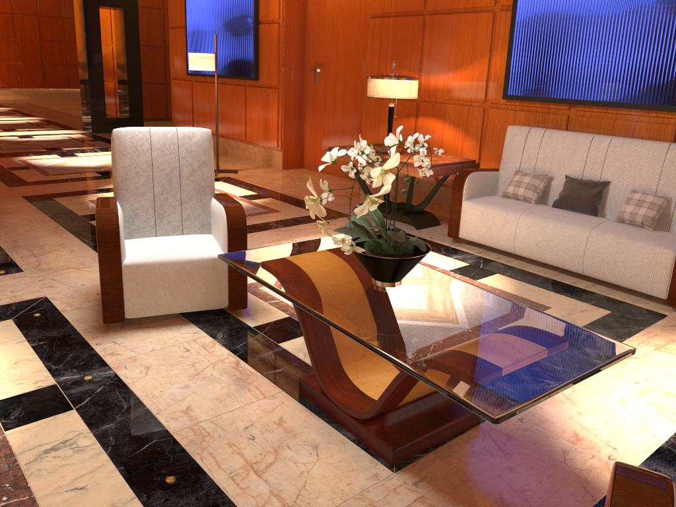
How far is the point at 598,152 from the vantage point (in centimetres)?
417

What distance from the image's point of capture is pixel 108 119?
1088 cm

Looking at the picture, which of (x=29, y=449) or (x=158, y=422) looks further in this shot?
(x=158, y=422)

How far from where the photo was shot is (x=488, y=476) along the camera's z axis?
2000 mm

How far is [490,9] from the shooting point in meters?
5.01

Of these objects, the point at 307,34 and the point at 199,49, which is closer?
the point at 307,34

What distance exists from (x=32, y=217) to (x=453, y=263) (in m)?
3.54

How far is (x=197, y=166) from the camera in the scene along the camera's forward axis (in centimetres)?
333

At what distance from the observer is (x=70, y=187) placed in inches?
245

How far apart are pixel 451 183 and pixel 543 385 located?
13.3ft

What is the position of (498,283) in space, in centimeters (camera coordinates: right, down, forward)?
(106, 35, 386)

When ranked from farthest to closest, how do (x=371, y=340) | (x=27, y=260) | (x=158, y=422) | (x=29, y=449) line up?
(x=27, y=260) > (x=158, y=422) > (x=29, y=449) > (x=371, y=340)

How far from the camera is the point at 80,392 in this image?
2.40m

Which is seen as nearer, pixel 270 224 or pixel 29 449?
pixel 29 449

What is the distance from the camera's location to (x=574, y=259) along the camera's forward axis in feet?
12.9

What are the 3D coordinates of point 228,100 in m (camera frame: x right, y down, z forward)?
(-1.60, -1.89, 8.49)

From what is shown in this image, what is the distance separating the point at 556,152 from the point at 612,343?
9.11 ft

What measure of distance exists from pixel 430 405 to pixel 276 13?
6175mm

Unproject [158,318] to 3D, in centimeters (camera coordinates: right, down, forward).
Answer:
(-96, 47, 312)

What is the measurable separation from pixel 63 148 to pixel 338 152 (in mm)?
7951

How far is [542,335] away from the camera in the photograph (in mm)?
1951

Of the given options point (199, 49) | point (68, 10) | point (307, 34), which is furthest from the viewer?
point (68, 10)

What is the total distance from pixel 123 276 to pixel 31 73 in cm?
2047
